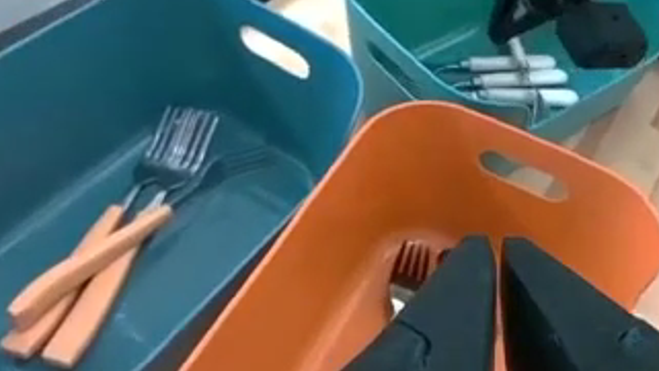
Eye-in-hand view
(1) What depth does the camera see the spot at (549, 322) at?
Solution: About 7.3 centimetres
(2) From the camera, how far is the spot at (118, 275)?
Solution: About 44.7 centimetres
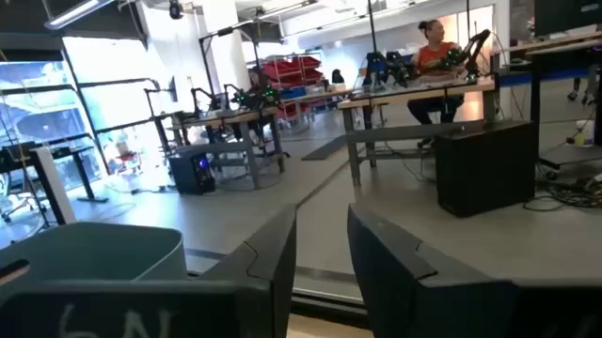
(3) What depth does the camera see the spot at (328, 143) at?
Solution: About 507.1 centimetres
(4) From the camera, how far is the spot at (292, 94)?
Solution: About 517.0 centimetres
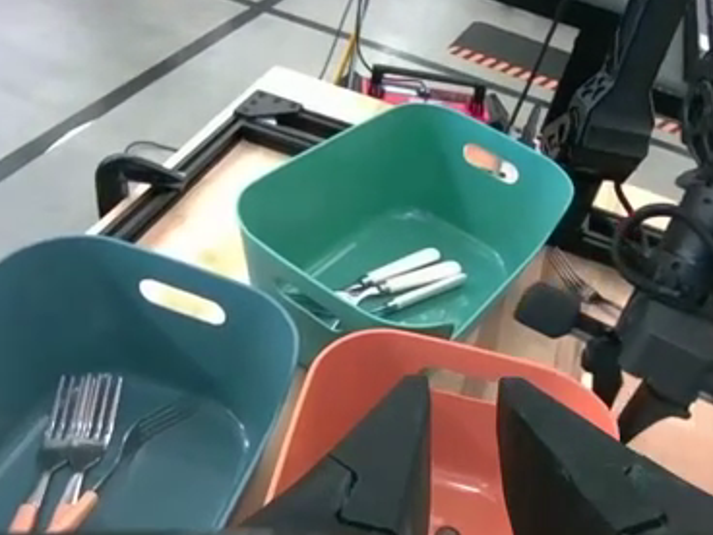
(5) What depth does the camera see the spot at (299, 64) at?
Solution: About 274.9 centimetres
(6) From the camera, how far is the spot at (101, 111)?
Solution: About 226.3 centimetres
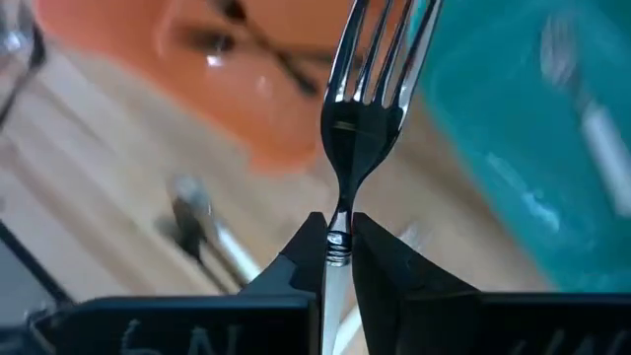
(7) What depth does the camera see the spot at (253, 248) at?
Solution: About 34.3 centimetres
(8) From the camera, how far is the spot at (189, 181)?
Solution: About 35.6 centimetres
